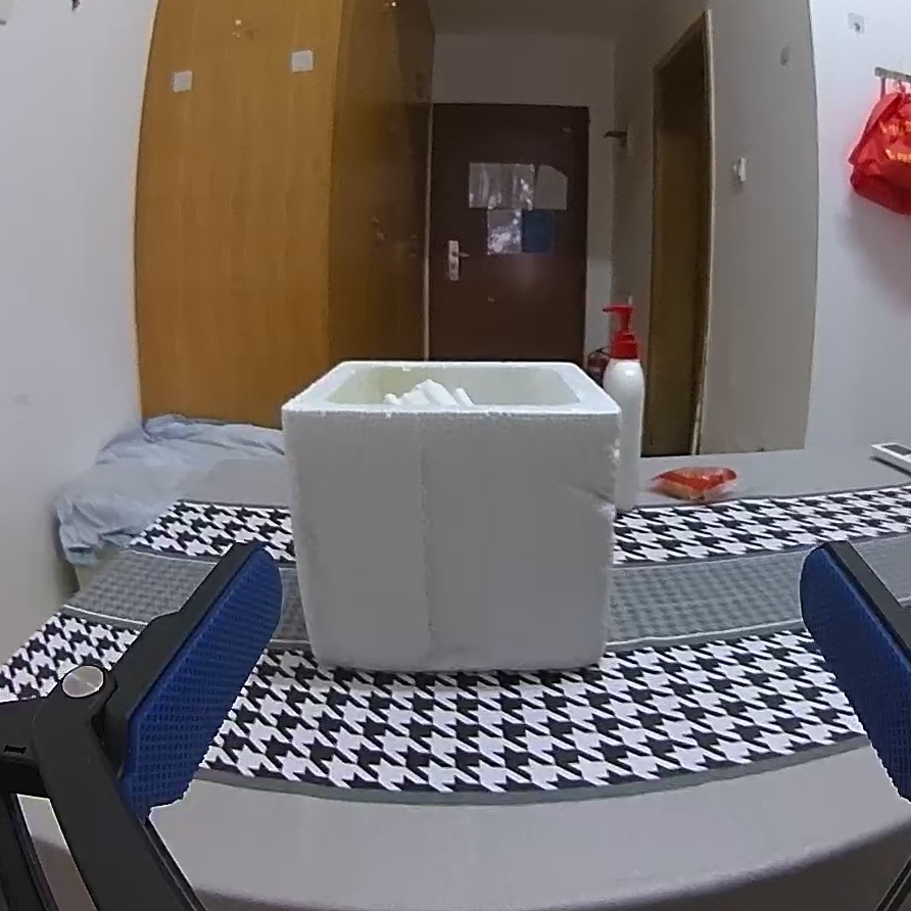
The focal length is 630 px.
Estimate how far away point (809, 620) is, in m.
0.10
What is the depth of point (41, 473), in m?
1.05
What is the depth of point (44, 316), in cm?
107.7
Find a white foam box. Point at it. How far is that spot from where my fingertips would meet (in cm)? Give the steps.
Where the fingertips would meet: pixel (537, 526), depth ≈ 13.1 cm
White foam box: pixel (451, 534), depth ≈ 32.4 cm
Forward = object depth - fingertip depth = 32.4 - 13.1 = 19.3 cm
Right of the fingertips ≈ -4.6 cm
Down from the fingertips ≈ 5.7 cm
Distance = √(forward² + right² + down²) = √(19.3² + (-4.6)² + 5.7²) = 20.6 cm
